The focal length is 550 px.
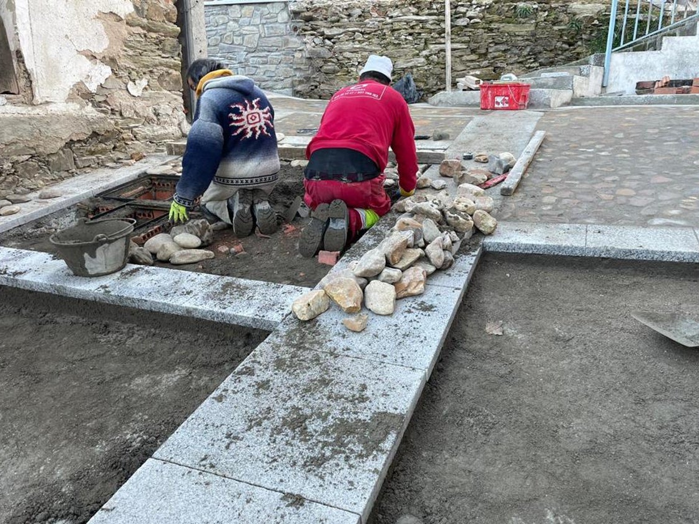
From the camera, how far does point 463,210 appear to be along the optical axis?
11.4 ft

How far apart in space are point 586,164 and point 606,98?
14.4 ft

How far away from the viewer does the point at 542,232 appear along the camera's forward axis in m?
3.42

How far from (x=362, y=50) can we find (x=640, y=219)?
9731 mm

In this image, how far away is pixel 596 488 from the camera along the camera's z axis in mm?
1727

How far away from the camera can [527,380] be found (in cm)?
226

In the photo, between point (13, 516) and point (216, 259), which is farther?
point (216, 259)

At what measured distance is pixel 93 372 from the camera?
248cm

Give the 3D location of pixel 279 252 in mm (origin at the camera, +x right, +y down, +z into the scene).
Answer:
(-479, -66, 3733)

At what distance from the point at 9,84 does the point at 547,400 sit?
4.98 metres

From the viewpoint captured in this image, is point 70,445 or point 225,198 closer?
point 70,445

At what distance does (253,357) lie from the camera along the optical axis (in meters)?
2.25

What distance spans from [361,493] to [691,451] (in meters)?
1.15

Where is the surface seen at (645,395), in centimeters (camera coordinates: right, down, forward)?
(115, 52, 214)

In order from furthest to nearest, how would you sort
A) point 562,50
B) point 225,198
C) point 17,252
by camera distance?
point 562,50 > point 225,198 > point 17,252

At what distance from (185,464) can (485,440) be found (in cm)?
102

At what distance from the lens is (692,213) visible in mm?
3643

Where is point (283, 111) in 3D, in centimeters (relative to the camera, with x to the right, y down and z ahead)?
(-116, -263, 957)

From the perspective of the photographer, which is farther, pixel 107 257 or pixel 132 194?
pixel 132 194

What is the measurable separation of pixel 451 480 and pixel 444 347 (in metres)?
0.79

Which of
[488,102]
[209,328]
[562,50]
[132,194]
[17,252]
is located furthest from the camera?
[562,50]

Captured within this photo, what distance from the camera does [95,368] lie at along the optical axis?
2518mm

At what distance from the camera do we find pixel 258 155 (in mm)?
4000
